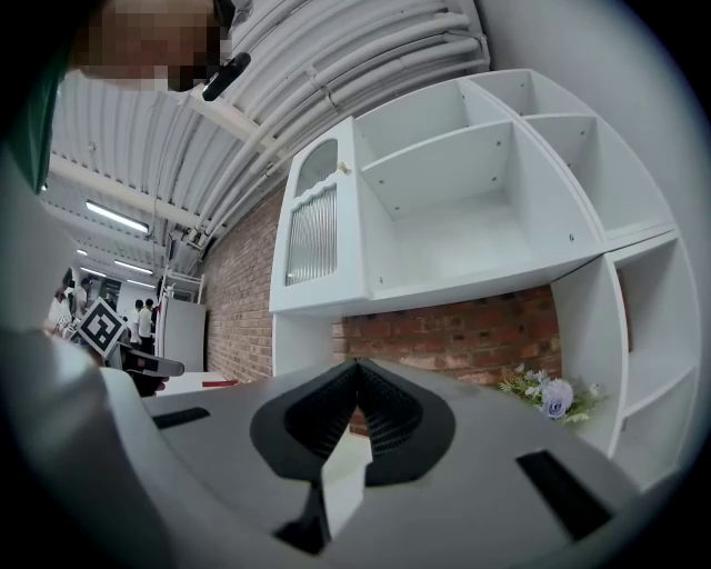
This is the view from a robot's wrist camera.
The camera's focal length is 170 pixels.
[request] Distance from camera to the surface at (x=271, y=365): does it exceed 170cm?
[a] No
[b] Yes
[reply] [a] No
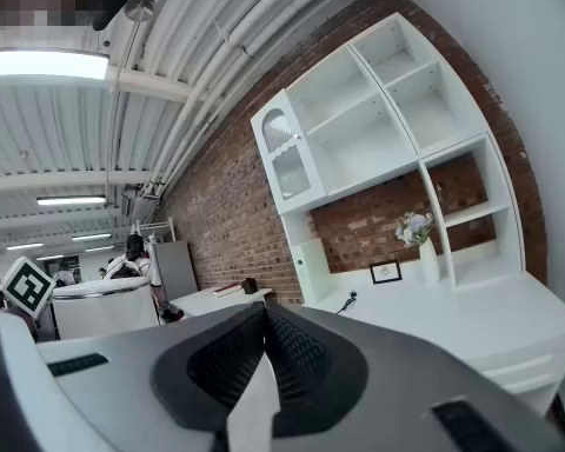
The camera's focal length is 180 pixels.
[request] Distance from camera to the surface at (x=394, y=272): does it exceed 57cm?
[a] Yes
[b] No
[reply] [a] Yes
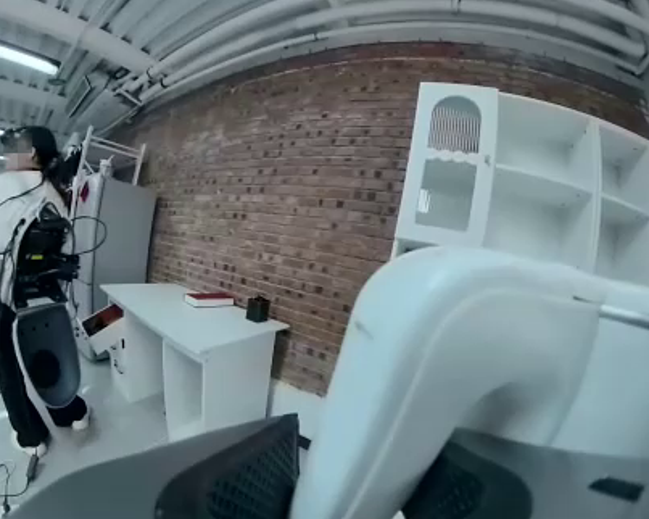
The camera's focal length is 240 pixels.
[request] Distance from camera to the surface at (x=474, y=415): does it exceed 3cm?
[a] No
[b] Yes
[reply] [b] Yes
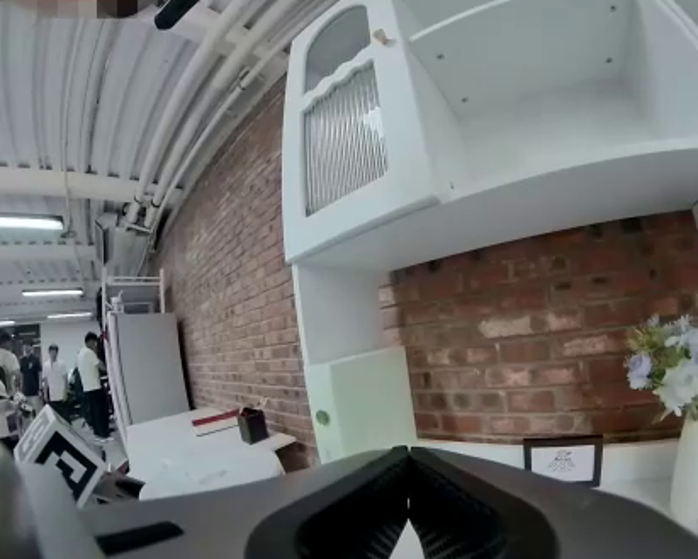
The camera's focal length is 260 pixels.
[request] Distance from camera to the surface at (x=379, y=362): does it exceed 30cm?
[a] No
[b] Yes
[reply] [b] Yes
